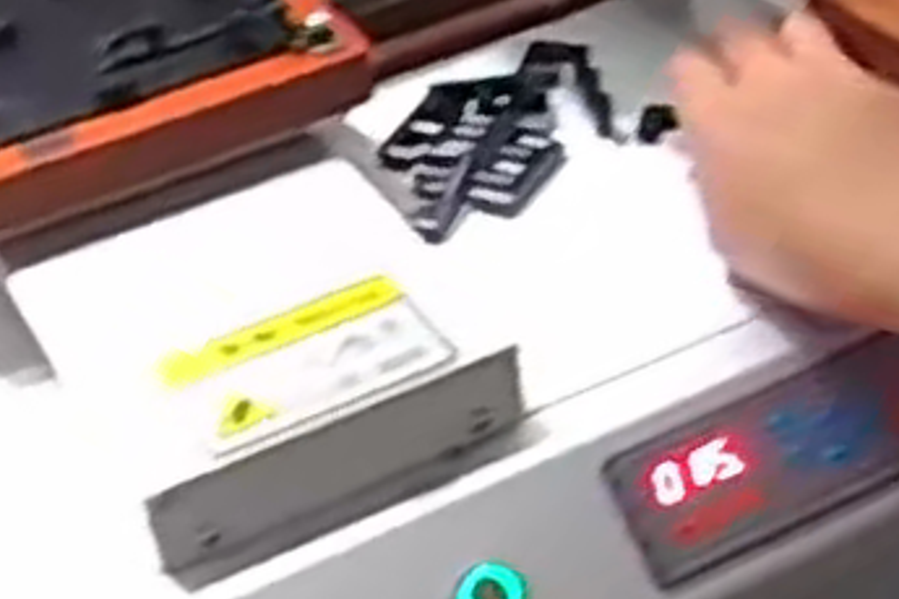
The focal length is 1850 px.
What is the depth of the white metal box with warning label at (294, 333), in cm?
57.5
